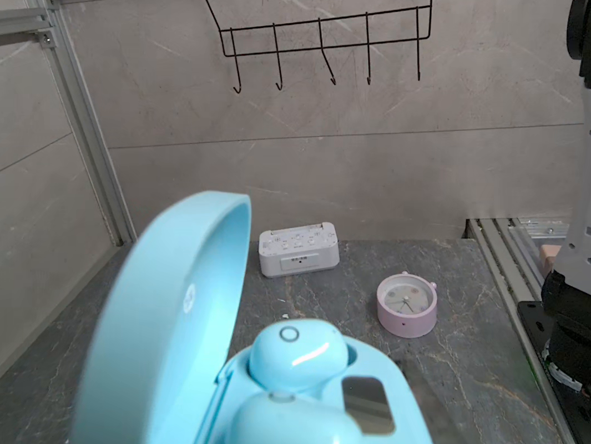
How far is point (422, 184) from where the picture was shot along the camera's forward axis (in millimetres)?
712

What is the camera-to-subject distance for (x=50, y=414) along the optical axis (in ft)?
1.663

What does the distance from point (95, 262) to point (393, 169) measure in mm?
627

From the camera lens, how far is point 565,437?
0.396 m

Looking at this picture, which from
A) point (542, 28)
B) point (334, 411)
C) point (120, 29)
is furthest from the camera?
point (120, 29)

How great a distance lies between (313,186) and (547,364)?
463 mm

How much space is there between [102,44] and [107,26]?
3.4cm

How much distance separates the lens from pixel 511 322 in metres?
0.523

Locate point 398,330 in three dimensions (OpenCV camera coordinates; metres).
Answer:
(0.143, 0.136, 0.524)

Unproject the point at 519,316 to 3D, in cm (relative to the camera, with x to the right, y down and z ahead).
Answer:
(31.7, 12.2, 52.3)

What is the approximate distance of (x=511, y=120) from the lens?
62.6cm

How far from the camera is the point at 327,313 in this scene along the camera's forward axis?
57.9cm

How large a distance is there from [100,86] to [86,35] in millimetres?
86

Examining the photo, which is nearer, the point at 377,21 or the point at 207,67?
the point at 377,21

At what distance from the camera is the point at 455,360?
1.590 ft

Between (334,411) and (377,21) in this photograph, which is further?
(377,21)

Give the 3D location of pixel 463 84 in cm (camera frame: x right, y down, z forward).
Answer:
(29.2, -22.4, 60.8)

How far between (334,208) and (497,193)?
12.52 inches

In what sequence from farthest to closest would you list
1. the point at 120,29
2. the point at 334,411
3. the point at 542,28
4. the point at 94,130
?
the point at 94,130 → the point at 120,29 → the point at 542,28 → the point at 334,411

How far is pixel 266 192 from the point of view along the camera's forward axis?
2.552 feet

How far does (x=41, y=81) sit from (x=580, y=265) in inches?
32.62

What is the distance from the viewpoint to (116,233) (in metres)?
0.854
